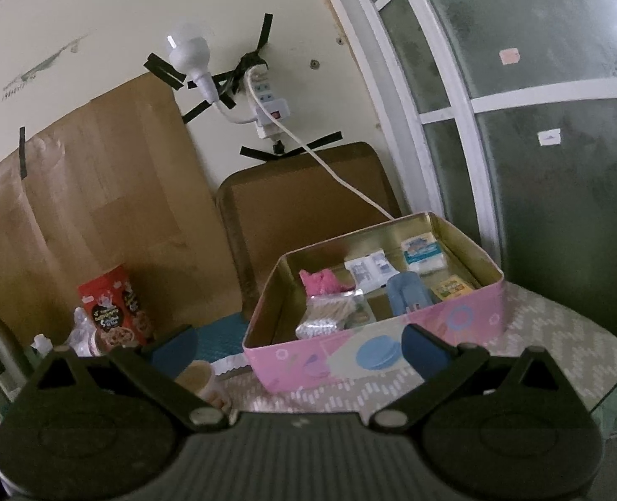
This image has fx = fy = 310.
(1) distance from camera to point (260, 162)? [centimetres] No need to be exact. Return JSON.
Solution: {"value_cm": 61}
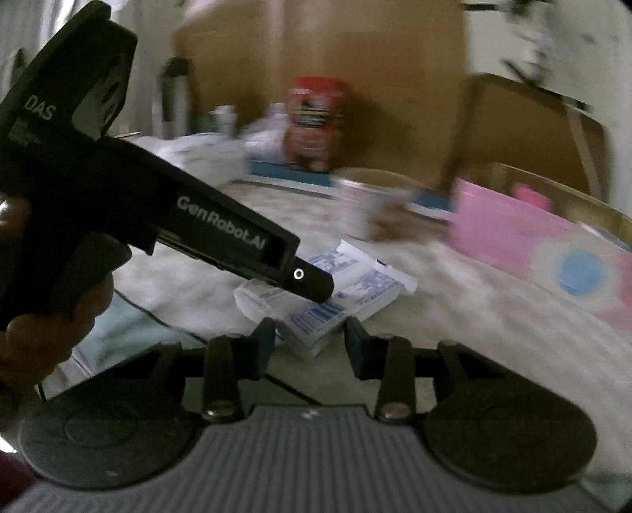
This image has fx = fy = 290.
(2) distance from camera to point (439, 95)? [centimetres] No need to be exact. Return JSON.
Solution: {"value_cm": 48}
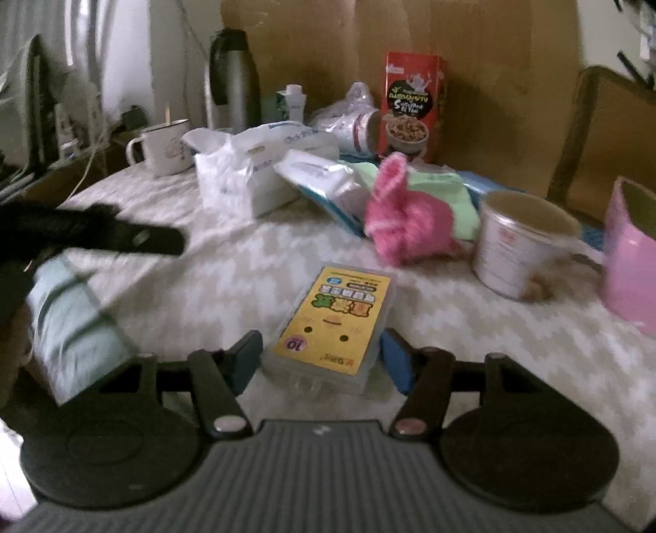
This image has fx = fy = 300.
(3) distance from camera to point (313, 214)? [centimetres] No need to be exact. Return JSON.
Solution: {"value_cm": 29}
